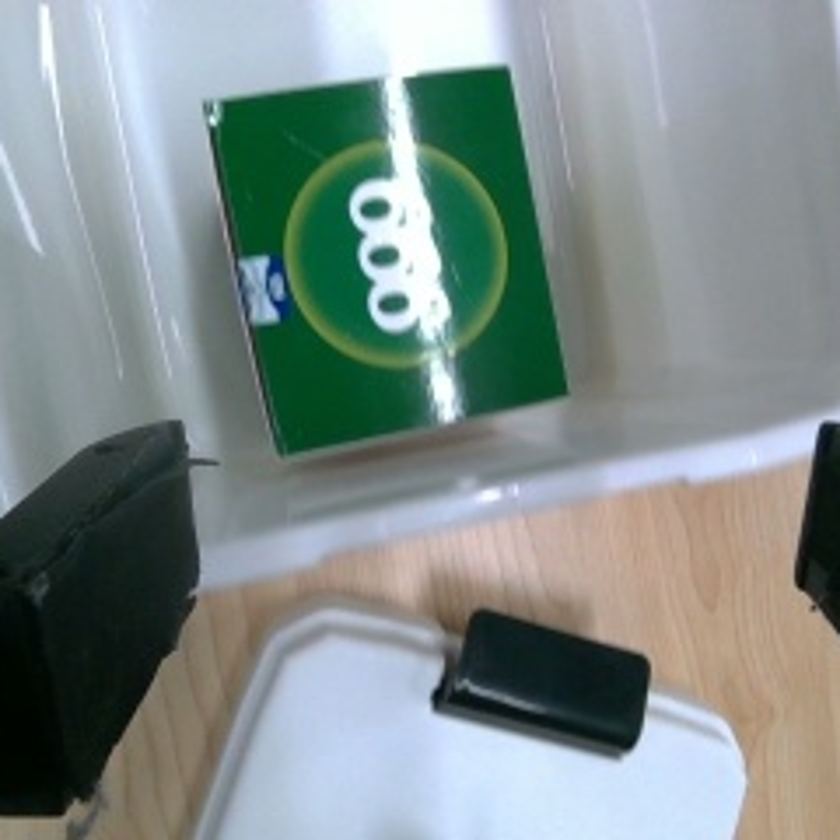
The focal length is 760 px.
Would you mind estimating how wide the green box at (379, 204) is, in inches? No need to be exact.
3 inches
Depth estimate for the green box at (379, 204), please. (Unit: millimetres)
186 millimetres
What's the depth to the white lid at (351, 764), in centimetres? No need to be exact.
24 centimetres
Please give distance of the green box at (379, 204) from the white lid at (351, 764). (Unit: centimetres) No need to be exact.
17 centimetres
